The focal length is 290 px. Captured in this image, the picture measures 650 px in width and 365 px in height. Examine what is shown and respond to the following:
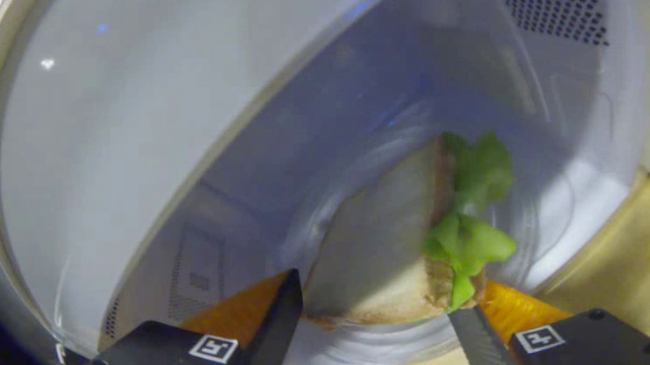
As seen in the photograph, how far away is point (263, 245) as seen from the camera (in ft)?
0.90

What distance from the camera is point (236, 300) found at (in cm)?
10.9

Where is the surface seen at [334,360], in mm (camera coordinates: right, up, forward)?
(1, -159, 179)

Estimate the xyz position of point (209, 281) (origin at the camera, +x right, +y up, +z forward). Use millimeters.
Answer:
(-98, -94, 207)

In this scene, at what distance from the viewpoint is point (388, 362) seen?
16.5cm

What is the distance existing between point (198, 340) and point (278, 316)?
0.04 metres

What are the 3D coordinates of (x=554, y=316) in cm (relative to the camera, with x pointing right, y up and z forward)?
(7.8, -5.9, 6.4)

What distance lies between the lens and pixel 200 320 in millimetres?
88

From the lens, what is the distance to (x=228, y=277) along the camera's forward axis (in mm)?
229

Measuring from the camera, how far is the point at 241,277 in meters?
0.24

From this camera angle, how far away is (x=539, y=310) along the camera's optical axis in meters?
0.07

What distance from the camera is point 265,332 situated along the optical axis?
8.4 cm

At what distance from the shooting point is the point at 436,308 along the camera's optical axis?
0.09 m
